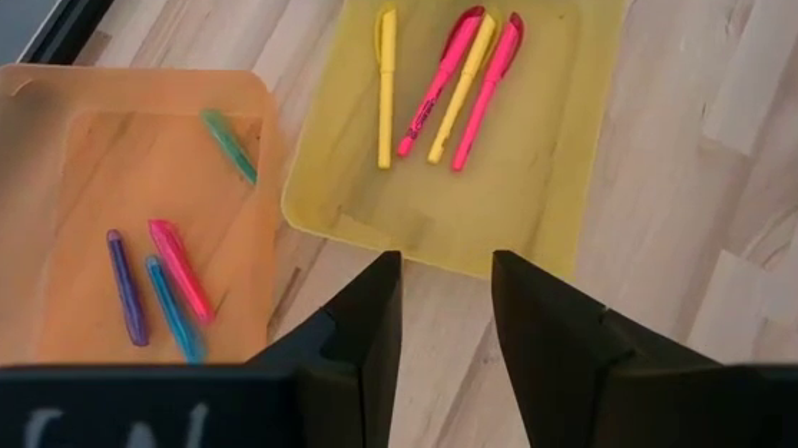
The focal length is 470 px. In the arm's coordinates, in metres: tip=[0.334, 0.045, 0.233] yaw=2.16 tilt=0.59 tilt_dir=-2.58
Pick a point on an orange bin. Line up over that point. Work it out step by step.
Orange bin: at (32, 191)
Going straight down, the gripper lands at: (416, 297)
Error right in the image ≈ -0.284 m
Error up in the image ≈ 0.074 m
Image right, in the arm's axes = (cos(yaw), sin(yaw)) = (cos(2.16), sin(2.16)) = (-0.556, 0.831)
Image up, in the arm's axes = (-sin(yaw), cos(yaw)) = (-0.831, -0.556)
Move = error right × image right + error up × image up = -0.284 × (-0.556, 0.831) + 0.074 × (-0.831, -0.556) = (0.096, -0.277) m
Target = tip + move = (0.334, 0.045) + (0.096, -0.277) = (0.430, -0.232) m
Length of the move = √(0.096² + (-0.277)²) = 0.293 m
Lined up before moving (within 0.02 m)? 0.293 ≥ 0.02, so no
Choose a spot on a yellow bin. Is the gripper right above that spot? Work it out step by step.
Yellow bin: at (576, 105)
Going straight down, the gripper lands at: (416, 297)
Error right in the image ≈ 0.129 m
Error up in the image ≈ 0.151 m
Image right, in the arm's axes = (cos(yaw), sin(yaw)) = (cos(2.16), sin(2.16)) = (-0.556, 0.831)
Image up, in the arm's axes = (-sin(yaw), cos(yaw)) = (-0.831, -0.556)
Move = error right × image right + error up × image up = 0.129 × (-0.556, 0.831) + 0.151 × (-0.831, -0.556) = (-0.197, 0.023) m
Target = tip + move = (0.334, 0.045) + (-0.197, 0.023) = (0.137, 0.068) m
Length of the move = √((-0.197)² + 0.023²) = 0.198 m
Lined up (within 0.02 m)? 0.198 ≥ 0.02, so no
